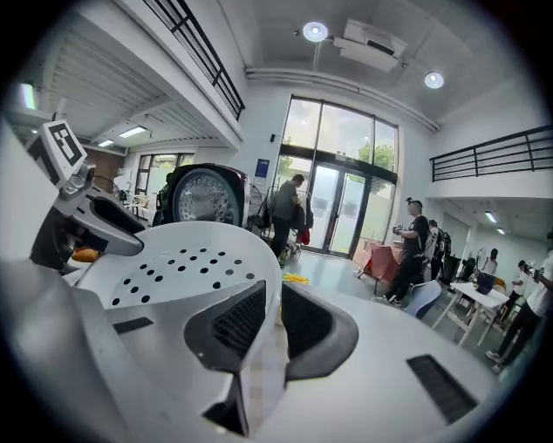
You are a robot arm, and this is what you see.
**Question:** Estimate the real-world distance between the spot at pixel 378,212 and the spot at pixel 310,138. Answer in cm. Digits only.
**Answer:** 286

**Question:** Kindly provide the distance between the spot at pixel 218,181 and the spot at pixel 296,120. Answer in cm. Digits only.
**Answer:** 396

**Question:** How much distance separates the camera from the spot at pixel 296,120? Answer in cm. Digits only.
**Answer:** 310

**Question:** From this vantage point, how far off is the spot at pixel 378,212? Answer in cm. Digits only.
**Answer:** 327

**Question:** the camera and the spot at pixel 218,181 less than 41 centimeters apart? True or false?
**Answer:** True.

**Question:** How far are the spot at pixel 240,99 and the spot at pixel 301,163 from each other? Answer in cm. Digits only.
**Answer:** 235

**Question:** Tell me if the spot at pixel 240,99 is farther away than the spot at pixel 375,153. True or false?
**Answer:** False.

